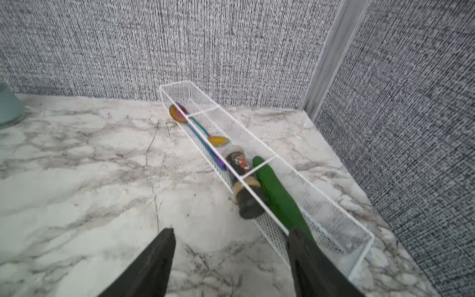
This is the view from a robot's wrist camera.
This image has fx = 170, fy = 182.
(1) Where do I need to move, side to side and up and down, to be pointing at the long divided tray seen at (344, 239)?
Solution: 149 mm right, 118 mm down
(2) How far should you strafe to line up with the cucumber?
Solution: 67 mm right
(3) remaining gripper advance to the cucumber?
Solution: 101 mm
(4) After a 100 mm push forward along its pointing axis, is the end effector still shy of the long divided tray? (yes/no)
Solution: no
